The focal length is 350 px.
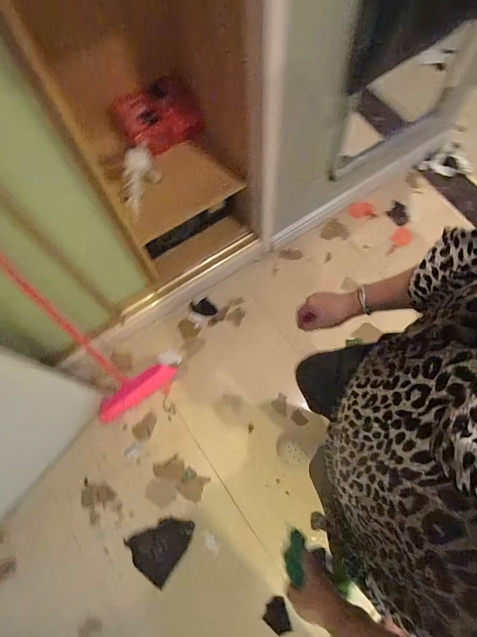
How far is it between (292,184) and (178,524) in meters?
1.491

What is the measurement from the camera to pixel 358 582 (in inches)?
16.35

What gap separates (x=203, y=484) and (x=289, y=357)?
0.617 meters

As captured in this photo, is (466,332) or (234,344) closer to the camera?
(466,332)

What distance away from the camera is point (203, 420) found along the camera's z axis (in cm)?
135.8

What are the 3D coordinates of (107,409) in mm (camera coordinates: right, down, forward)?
(-508, 366, 1383)

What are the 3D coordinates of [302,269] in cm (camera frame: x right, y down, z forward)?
(29.8, -21.5, 158.8)

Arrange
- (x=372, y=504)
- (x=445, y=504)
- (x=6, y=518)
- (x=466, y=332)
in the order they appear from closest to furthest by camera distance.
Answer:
(x=445, y=504) < (x=466, y=332) < (x=372, y=504) < (x=6, y=518)

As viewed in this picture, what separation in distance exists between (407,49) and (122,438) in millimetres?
1759

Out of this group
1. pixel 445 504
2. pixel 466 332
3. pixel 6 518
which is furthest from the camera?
pixel 6 518

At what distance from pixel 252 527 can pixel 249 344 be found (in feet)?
2.326

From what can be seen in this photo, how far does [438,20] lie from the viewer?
1206mm

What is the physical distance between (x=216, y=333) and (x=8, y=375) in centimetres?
76.7

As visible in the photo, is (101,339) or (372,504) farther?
(101,339)

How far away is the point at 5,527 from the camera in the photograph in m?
1.260

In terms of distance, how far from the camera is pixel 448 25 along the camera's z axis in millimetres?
1225

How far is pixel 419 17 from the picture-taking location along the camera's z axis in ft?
3.799

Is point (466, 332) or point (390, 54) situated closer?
point (466, 332)

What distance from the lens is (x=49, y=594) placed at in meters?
1.229

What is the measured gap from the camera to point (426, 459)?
21.2cm

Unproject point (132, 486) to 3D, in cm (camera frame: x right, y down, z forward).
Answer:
(-39.5, 63.8, 128.8)

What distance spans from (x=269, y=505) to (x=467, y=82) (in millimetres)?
2214

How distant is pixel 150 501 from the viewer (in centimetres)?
125.9
